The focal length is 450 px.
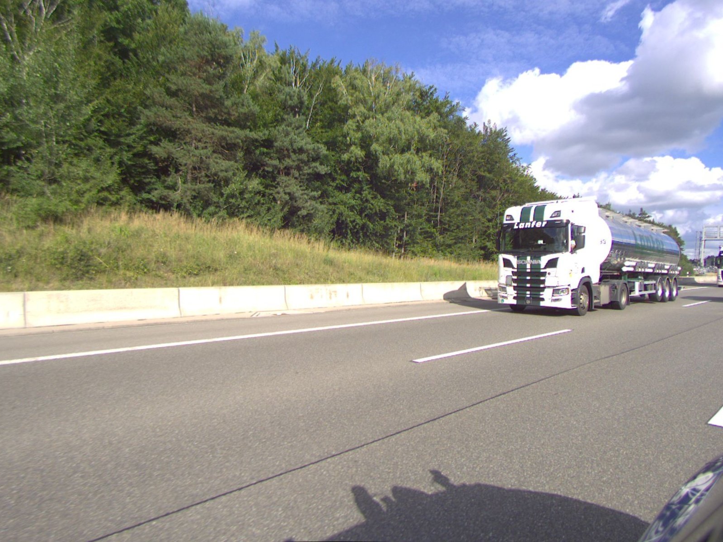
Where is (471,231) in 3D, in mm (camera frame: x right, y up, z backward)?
(15280, 5266, -63509)

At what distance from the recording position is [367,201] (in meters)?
38.0

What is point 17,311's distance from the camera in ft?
31.3

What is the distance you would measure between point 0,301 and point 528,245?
15566 mm

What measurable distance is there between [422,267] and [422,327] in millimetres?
16479

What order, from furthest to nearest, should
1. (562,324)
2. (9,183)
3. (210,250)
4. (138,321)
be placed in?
(9,183) > (210,250) > (562,324) > (138,321)

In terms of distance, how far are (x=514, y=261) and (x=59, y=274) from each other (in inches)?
582

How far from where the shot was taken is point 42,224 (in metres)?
14.6

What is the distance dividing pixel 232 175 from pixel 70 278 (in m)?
16.3

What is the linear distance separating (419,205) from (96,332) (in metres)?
41.9

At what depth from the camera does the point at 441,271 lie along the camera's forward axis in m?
28.0

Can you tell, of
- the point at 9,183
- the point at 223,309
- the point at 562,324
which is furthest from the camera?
the point at 9,183

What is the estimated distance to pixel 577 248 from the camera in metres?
14.5

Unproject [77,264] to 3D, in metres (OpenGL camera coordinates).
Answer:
(-9.06, 0.19, -13.78)

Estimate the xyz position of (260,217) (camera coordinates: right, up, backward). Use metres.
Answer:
(-6.59, 3.33, -28.76)

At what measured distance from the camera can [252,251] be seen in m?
19.5

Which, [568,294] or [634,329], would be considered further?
[568,294]

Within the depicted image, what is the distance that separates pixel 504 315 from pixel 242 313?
7.89 metres

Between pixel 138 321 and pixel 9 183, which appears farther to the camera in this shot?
pixel 9 183

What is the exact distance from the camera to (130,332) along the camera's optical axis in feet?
31.2

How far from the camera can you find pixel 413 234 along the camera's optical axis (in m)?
49.3

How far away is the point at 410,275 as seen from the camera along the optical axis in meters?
25.0

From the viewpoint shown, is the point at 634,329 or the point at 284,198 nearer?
the point at 634,329
